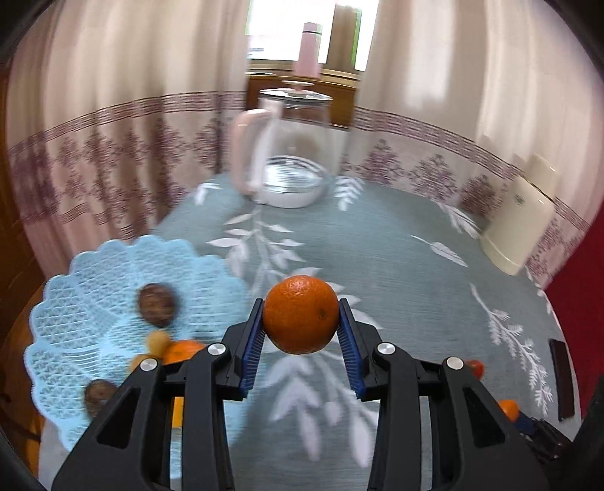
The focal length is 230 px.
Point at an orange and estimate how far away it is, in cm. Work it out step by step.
Location: (301, 316)
Edge pixels: (262, 314), (338, 314)
Apparent size = 338 - 262 = 76 px
Physical size ≈ 3.5 cm
Distance = focal length × physical size / apparent size = 230 × 3.5 / 76 = 10.6 cm
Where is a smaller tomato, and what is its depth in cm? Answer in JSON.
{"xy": [476, 367], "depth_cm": 16.9}
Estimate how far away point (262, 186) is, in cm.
36.1
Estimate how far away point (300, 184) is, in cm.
38.9
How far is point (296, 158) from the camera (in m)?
0.407
